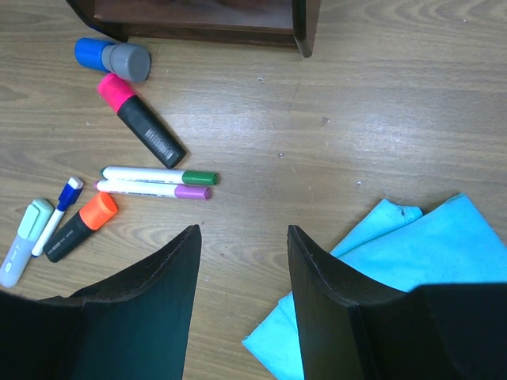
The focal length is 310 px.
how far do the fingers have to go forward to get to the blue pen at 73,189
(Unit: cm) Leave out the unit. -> 12.8
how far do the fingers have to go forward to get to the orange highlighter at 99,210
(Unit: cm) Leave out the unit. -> 10.5
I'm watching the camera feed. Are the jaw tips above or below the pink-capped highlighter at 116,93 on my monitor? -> below
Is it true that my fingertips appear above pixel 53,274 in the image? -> yes
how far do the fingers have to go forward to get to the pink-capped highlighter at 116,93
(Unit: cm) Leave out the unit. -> 17.6
